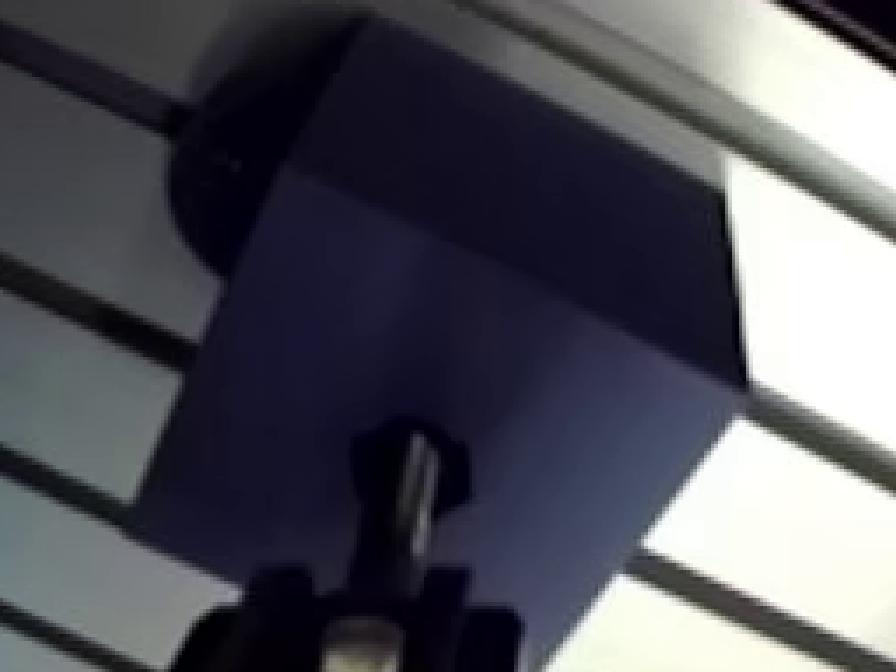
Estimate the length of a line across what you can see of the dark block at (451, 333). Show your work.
Actual size ≈ 7.6 cm
Opposite edges: (225, 283), (741, 398)
Apparent size = sqrt((741 - 225)^2 + (398 - 283)^2) = 529 px
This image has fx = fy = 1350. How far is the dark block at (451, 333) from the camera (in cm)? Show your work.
Depth = focal length * actual size / apparent size = 1350 * 7.6 / 529 = 19.4 cm
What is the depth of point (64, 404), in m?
0.282
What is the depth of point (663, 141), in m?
0.243
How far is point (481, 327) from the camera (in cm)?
18.8
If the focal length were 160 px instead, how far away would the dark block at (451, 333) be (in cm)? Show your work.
Depth = focal length * actual size / apparent size = 160 * 7.6 / 529 = 2.3 cm
